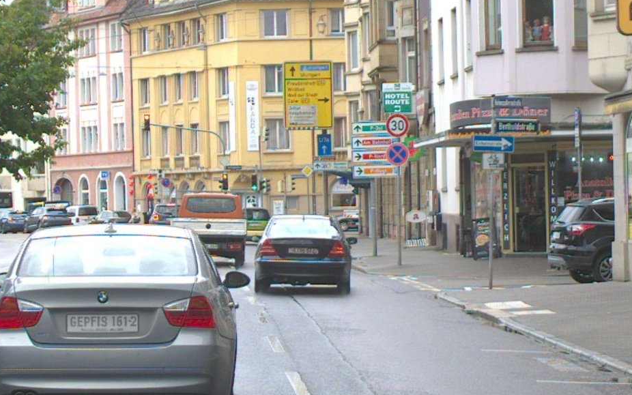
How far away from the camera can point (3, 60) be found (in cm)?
3155

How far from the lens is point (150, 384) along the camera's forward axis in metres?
14.9

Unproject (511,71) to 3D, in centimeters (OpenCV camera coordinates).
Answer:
(472, -301, 5687)

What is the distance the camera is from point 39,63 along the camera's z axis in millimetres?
36615

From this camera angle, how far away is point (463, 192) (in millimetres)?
73249

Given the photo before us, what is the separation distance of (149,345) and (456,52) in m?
59.2

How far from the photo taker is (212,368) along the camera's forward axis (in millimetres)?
15001

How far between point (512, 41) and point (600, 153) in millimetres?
4682

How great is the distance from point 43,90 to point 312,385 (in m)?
16.9

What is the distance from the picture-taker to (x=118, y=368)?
1491 cm

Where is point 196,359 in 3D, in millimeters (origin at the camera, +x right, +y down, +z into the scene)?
(-769, 1033, 14990)

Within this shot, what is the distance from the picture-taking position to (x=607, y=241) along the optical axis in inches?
1766

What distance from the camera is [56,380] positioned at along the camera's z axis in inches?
587

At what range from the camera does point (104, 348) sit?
14992 millimetres

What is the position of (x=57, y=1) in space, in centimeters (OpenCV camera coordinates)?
(-400, -303, 3612)
